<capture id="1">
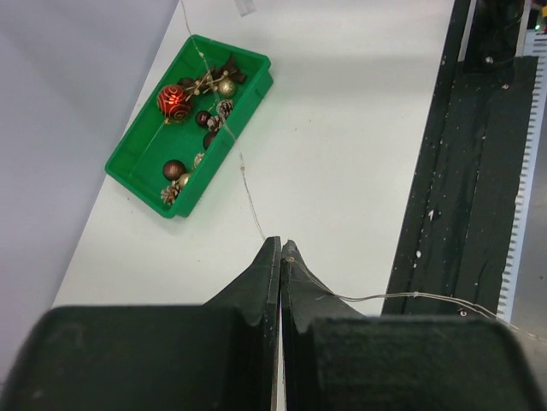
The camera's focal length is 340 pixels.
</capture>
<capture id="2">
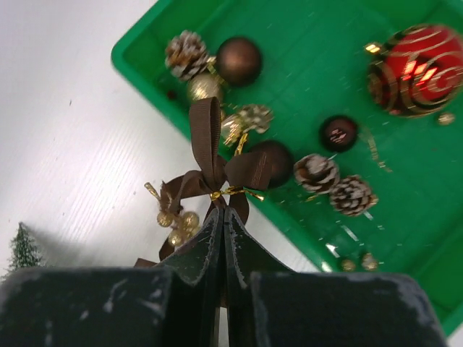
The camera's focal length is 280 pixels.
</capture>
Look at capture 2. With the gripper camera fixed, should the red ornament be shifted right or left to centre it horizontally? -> Left.
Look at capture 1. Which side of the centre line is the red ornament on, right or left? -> Left.
